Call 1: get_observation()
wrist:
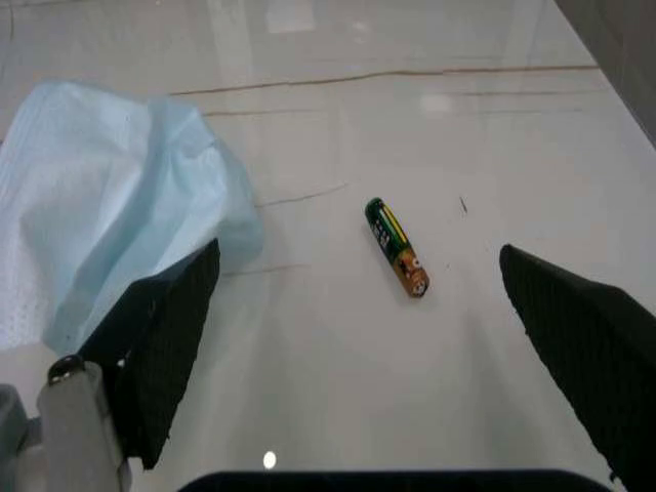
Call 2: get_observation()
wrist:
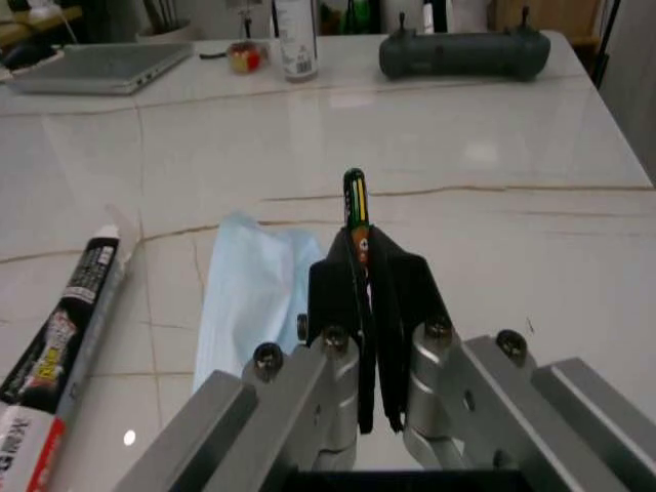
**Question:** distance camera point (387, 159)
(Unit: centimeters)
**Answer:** around 35.5 cm

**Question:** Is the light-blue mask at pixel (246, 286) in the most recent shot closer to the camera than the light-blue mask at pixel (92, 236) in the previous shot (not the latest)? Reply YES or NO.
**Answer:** NO

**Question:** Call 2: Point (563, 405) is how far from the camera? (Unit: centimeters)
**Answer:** around 6.9 cm

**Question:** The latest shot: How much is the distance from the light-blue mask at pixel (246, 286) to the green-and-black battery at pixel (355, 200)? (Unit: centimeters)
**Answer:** around 7.5 cm

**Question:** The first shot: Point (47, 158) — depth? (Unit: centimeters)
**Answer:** around 11.6 cm

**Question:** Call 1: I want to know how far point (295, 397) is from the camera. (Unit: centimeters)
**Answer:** around 11.9 cm

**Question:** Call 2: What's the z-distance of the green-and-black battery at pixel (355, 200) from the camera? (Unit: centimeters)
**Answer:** around 14.2 cm

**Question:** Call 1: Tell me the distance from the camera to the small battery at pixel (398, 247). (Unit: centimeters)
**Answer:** around 14.7 cm

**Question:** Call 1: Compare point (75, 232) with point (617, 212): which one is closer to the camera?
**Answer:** point (75, 232)

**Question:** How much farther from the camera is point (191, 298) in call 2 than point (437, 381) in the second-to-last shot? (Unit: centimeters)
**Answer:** 13.8 cm

